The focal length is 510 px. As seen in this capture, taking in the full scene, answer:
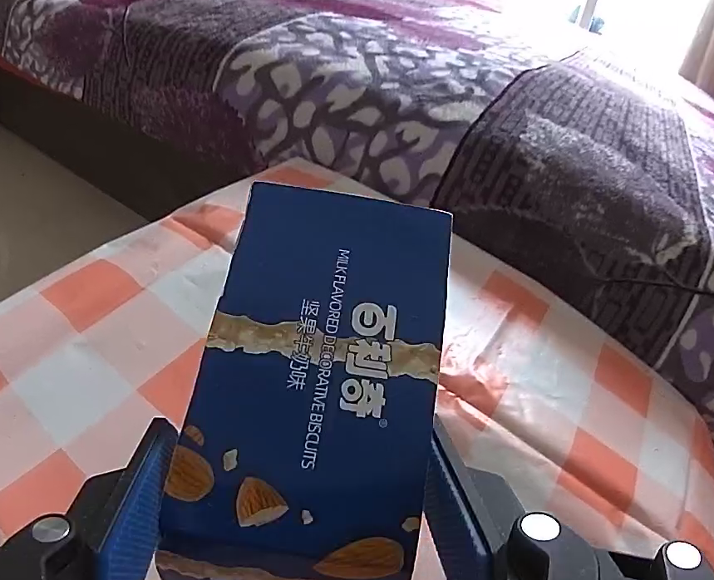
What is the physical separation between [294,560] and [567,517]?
231 millimetres

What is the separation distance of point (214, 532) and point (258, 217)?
76 millimetres

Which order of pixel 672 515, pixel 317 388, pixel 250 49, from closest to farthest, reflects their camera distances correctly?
pixel 317 388
pixel 672 515
pixel 250 49

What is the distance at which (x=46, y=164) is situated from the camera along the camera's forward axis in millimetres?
859

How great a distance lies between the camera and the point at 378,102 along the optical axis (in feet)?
1.59

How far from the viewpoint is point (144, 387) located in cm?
27.2

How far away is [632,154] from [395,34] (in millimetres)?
343

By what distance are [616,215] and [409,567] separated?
1.341ft

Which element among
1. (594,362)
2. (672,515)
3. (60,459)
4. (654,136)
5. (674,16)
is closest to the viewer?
(60,459)

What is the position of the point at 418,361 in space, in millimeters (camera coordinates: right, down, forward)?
(14, 16, 114)

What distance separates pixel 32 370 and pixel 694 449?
0.48 meters

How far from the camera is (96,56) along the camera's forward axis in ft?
2.05

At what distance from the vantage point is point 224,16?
59.1 cm

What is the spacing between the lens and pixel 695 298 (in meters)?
0.39

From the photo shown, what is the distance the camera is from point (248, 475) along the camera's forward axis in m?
0.10

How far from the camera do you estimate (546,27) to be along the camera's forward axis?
1170mm

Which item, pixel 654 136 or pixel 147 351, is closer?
pixel 147 351

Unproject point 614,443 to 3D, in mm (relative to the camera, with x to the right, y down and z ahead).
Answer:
(180, 103, 311)

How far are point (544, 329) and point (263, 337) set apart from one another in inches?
12.71

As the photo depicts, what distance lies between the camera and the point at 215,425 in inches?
4.01

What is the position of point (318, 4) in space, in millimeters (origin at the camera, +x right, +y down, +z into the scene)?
(-49, -451, 718)

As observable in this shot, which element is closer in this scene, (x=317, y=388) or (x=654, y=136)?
(x=317, y=388)

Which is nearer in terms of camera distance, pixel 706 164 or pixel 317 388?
pixel 317 388
